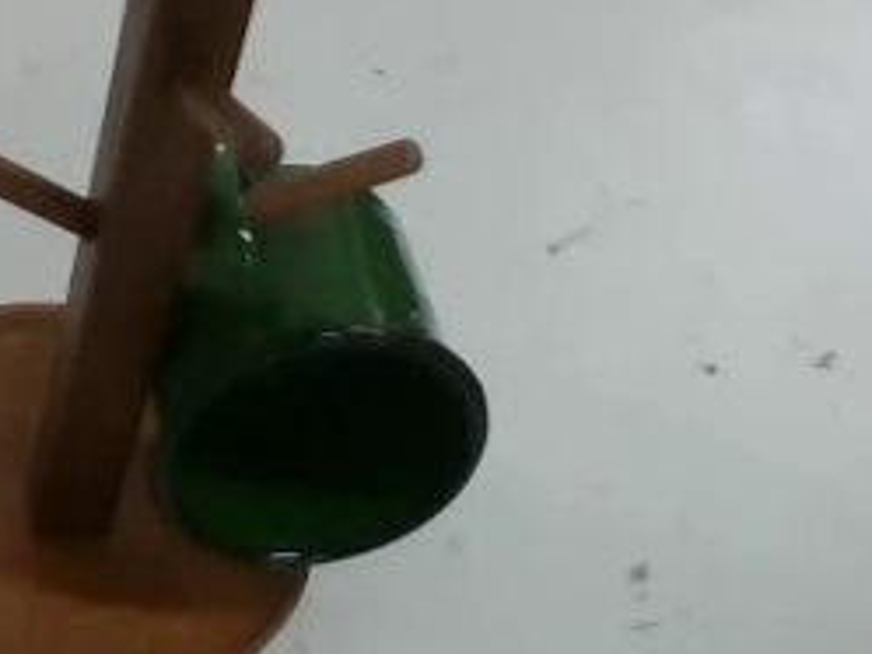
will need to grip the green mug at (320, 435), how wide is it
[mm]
That'd be about 86 millimeters.

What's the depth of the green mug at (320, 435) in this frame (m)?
I'd estimate 0.598 meters.

